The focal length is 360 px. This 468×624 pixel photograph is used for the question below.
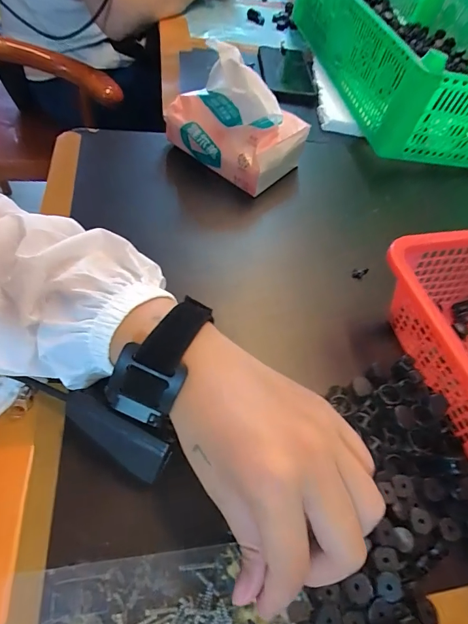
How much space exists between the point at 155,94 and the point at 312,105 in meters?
0.45

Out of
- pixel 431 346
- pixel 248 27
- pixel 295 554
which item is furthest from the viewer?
pixel 248 27

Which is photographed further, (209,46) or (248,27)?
(248,27)

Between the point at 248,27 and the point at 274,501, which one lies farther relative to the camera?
the point at 248,27

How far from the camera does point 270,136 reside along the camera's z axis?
38.0cm

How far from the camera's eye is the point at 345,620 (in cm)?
19.4

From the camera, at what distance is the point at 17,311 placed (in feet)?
0.74

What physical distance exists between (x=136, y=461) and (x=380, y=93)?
0.52m

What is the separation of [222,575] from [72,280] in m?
0.19

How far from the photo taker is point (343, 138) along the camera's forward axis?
1.662 ft

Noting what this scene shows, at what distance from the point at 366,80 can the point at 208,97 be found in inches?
9.92

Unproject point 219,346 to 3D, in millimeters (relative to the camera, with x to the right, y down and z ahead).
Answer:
(-8, 20, 210)

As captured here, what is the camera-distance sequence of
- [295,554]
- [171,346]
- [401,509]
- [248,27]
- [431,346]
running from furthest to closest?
[248,27]
[431,346]
[401,509]
[171,346]
[295,554]

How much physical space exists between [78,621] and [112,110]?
939 millimetres

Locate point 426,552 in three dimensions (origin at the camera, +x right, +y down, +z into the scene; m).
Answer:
(0.116, 0.145, 0.220)

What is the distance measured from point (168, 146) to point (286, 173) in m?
0.14

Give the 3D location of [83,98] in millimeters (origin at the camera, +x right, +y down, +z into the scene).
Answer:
(-334, -475, 812)

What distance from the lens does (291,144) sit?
396 mm

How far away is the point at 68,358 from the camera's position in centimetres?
22.5

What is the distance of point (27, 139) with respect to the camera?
101.7 cm

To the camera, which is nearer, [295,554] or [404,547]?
[295,554]

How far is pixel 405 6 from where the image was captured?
73.8cm

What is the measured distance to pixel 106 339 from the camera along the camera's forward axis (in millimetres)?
207
